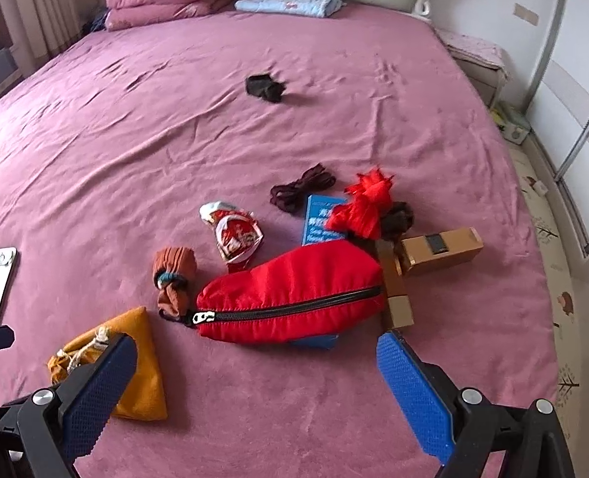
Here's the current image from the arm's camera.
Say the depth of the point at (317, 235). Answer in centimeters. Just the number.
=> 33.0
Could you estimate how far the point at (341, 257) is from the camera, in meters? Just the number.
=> 0.301
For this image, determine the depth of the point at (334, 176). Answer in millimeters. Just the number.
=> 448
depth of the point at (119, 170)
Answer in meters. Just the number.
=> 0.442
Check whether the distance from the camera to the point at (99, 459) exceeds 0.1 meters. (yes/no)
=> Yes.
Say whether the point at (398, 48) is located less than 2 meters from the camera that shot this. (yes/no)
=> Yes.
